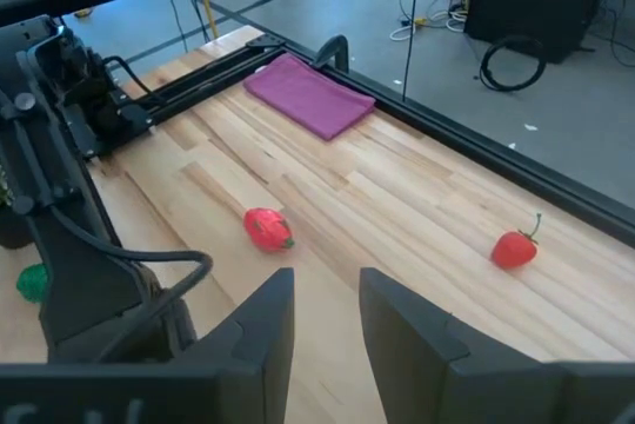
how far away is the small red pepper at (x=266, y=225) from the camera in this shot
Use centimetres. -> 46.0
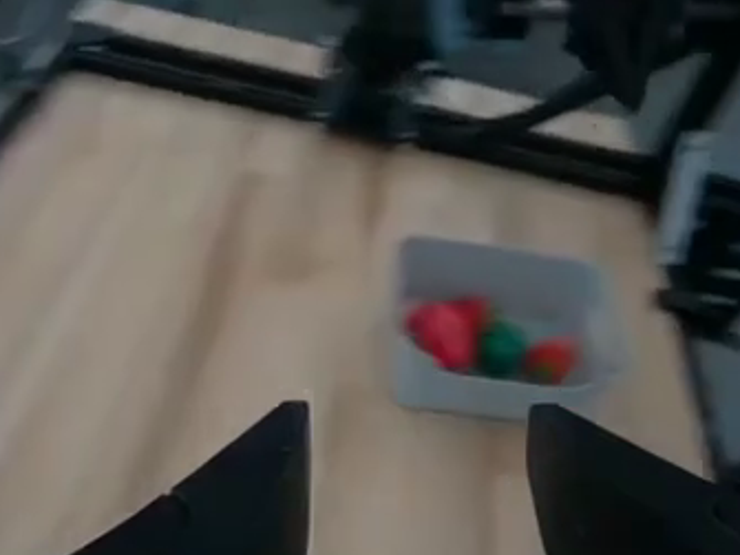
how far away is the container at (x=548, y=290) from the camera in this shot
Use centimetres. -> 67.7
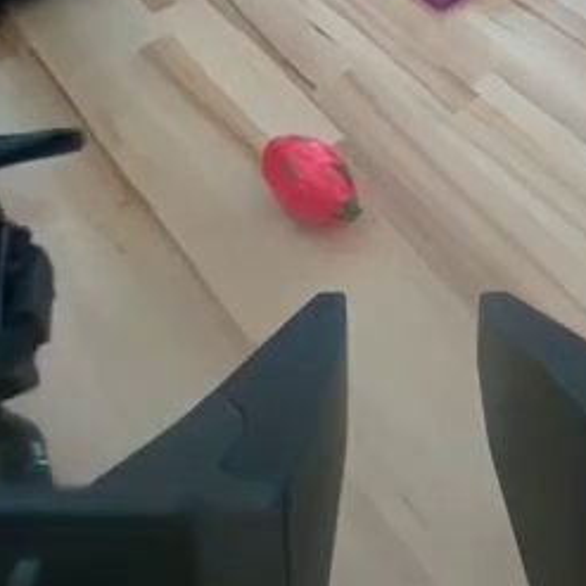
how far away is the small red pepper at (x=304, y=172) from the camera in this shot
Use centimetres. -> 46.2
